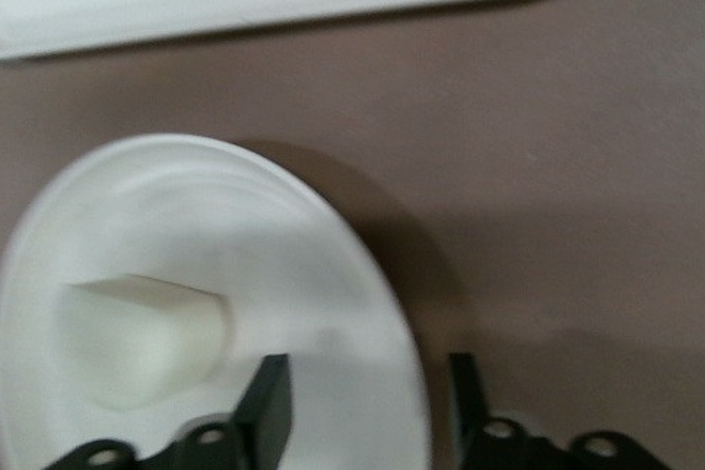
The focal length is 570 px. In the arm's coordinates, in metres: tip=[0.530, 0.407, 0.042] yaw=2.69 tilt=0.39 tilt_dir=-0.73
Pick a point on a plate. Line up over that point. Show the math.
Plate: at (191, 212)
Where the gripper would land: (397, 358)
Gap right in the picture ~ -0.081 m
Gap up in the picture ~ 0.047 m
Picture right, in the arm's axes = (cos(yaw), sin(yaw)) = (cos(2.69), sin(2.69)) = (-0.900, 0.436)
Picture up, in the arm's axes = (-sin(yaw), cos(yaw)) = (-0.436, -0.900)
Move = gap right * picture right + gap up * picture up = -0.081 * (-0.900, 0.436) + 0.047 * (-0.436, -0.900) = (0.052, -0.078) m
Goal = tip + move = (0.530, 0.407) + (0.052, -0.078) = (0.582, 0.329) m
Distance to move = sqrt(0.052**2 + (-0.078)**2) = 0.094 m
Lined up before the move (within 0.02 m)? 0.094 >= 0.02, so no
